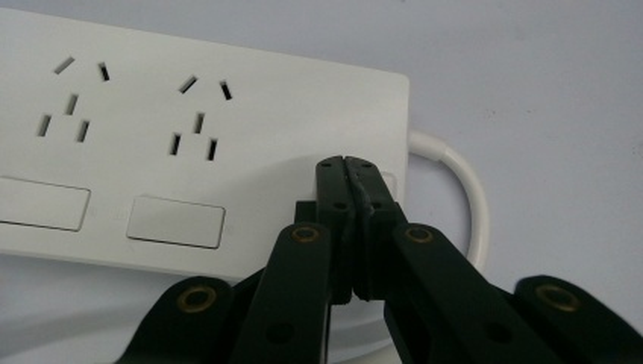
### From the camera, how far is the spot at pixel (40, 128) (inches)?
4.4 inches

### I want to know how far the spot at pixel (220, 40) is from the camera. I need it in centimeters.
15.4 centimeters

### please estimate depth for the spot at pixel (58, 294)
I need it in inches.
4.8 inches

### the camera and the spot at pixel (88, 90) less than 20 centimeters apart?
Yes

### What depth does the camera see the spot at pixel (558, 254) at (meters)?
0.145 meters

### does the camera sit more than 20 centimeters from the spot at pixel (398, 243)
No

